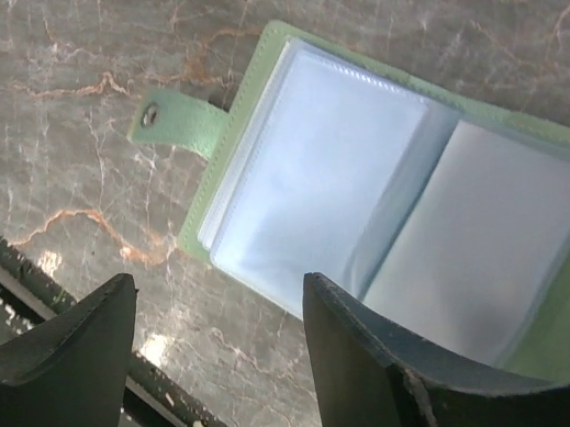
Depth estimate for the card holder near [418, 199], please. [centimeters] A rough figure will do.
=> ~18 cm
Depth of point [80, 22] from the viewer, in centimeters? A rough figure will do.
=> ~21 cm
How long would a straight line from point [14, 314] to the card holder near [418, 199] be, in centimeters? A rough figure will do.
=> ~23 cm
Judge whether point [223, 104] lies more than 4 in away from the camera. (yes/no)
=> yes
